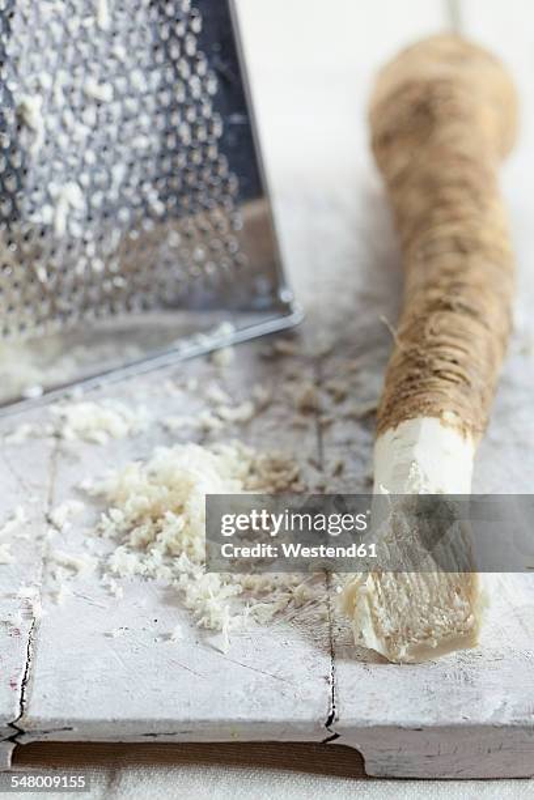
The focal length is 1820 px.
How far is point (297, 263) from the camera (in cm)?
63.9
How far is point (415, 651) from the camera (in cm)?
45.4
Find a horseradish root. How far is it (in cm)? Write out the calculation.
Pixel: (437, 318)
Opposite edges: (416, 658), (458, 41)
Size in pixels = sqrt((458 - 416)^2 + (658 - 41)^2) = 618 px
Real size ≈ 18.7 cm
Distance from the camera = focal length * real size / size in pixels = 1820 * 18.7 / 618 = 55.1 cm
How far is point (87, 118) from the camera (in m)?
0.544
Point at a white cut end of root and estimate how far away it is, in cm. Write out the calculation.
Pixel: (427, 591)
Opposite edges: (411, 662), (427, 418)
Size in pixels = sqrt((427 - 411)^2 + (662 - 418)^2) = 245 px
Real size ≈ 6.2 cm
Distance from the camera = focal length * real size / size in pixels = 1820 * 6.2 / 245 = 46.1 cm
